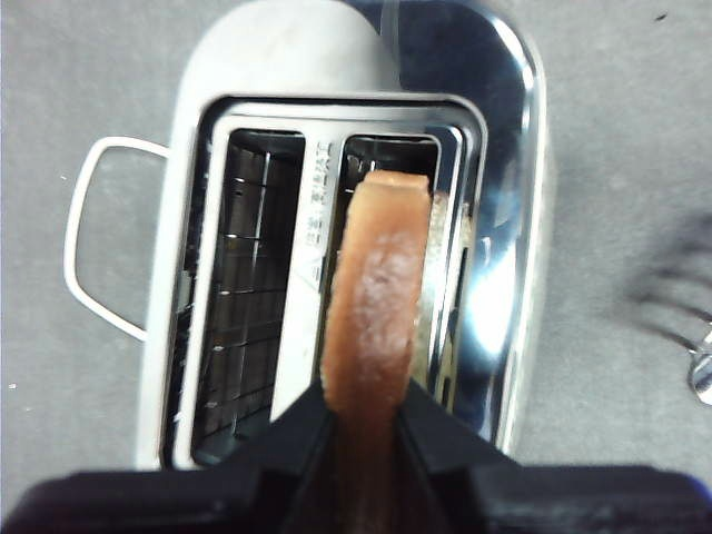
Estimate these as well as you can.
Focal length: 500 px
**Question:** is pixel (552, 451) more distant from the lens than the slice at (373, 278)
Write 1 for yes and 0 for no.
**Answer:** 1

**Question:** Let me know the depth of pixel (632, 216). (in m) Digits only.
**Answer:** 0.317

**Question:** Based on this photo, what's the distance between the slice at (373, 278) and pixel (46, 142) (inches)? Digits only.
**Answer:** 21.8

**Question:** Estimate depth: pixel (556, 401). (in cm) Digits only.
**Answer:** 33.3

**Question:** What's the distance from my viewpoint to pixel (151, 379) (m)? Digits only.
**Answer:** 0.218

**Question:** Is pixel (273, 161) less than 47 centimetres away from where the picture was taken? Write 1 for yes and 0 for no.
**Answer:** 1

